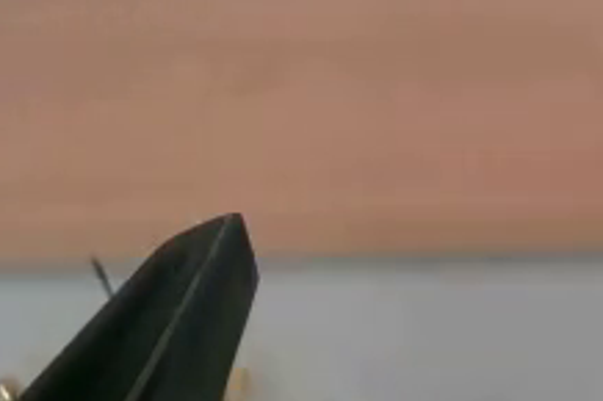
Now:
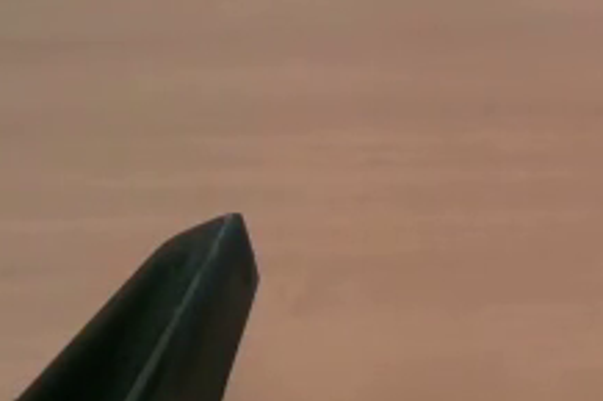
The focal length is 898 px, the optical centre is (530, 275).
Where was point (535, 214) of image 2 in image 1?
[530, 0]
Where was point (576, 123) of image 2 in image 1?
out of view
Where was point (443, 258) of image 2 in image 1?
[418, 40]
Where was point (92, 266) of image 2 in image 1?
out of view
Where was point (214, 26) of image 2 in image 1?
out of view
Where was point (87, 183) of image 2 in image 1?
out of view
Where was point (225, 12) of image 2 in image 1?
out of view
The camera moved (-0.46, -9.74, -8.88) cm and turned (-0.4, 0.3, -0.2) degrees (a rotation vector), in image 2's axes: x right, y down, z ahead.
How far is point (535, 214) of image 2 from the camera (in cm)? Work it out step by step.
Same point in image 1: (530, 0)
Lens distortion: small
Corrected for the turn = (530, 0) rotated by (0.4, -0.3, 0.2) degrees = (526, -7)
Parallax in y = -7 − 214 = -221 px
Pixels from centre = -7 − 275 = -282 px
Depth = (focal length × move down − pixels from centre × move ahead) / parallax = (898 × (-9.74) − (-282) × (-8.88)) / (-221) = (-8746.52 − 2504.16) / (-221) = -11250.68 / (-221) = 50.9 cm
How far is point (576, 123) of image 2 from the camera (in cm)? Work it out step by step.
Same point in image 1: out of view, so can't triangulate
Depth by eye ≈ 57.1 cm
